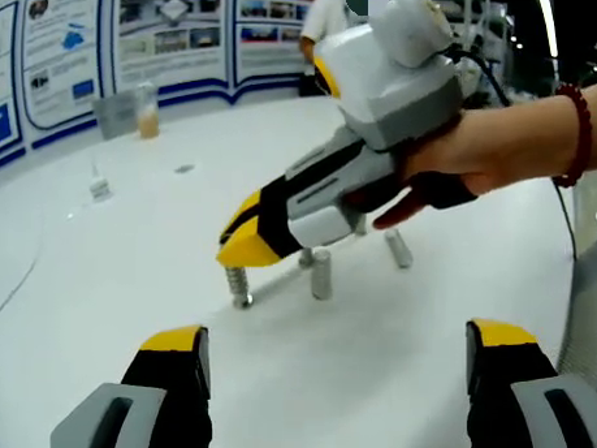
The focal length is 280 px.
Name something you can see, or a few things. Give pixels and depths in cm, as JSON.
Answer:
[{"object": "worktop", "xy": [104, 257], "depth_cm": 27.8}]

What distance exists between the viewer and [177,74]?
5.846 feet

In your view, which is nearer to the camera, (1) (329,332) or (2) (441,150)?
(2) (441,150)

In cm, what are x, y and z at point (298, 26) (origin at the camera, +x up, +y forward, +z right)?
(187.4, 215.7, -5.5)

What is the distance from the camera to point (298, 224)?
146 mm

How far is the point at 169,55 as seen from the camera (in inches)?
65.29

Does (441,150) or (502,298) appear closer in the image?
(441,150)

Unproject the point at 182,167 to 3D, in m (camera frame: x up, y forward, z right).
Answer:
(0.107, 0.508, -0.233)

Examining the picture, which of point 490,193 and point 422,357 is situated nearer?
point 422,357

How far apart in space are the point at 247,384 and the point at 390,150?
0.567ft

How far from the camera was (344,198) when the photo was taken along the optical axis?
140mm

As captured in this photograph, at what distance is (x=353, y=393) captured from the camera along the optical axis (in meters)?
0.155

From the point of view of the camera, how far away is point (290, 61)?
7.617ft

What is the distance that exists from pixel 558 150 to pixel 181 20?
234.1 centimetres

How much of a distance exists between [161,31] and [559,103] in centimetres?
229.4

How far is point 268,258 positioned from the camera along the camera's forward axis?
17.0cm

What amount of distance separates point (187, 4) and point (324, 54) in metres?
2.275

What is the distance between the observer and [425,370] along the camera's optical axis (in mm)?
160
